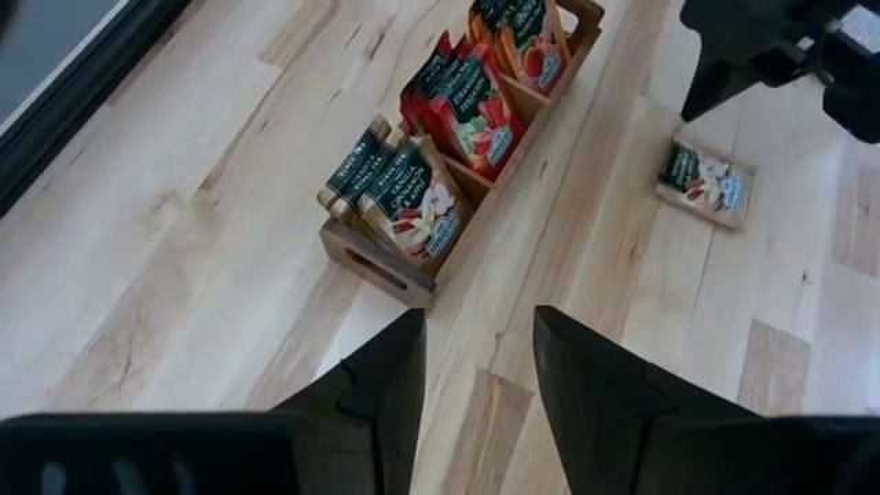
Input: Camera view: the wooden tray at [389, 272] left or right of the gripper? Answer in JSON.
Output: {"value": "left"}
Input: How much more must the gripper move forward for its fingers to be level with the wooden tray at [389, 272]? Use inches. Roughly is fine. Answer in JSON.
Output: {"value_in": 5}
